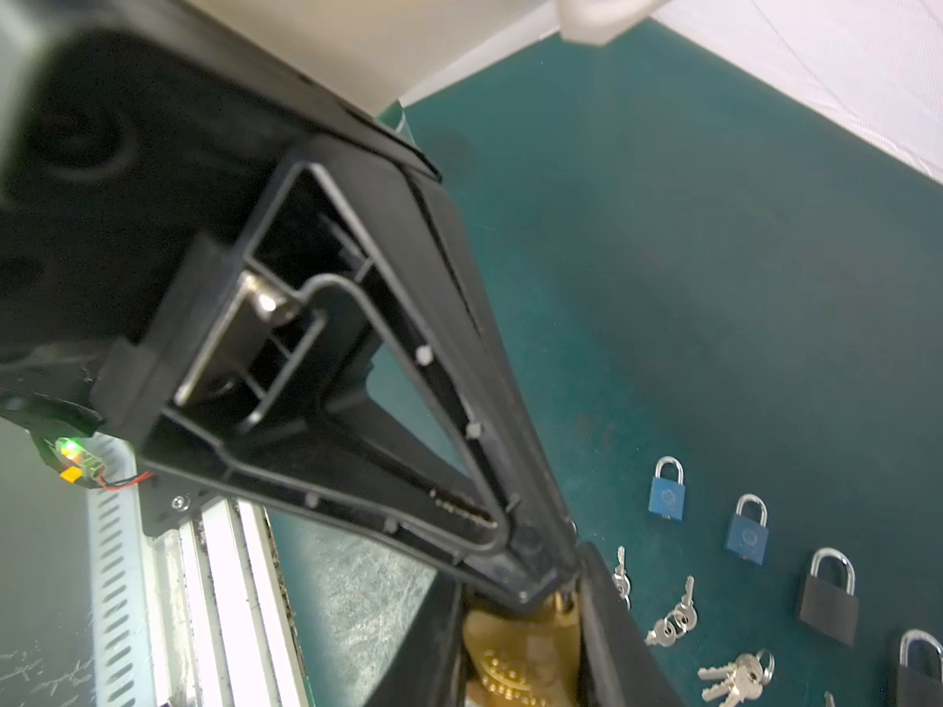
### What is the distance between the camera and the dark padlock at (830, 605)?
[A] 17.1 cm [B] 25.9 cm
[B]

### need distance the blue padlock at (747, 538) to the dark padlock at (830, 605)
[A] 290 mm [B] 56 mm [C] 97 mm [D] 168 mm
[B]

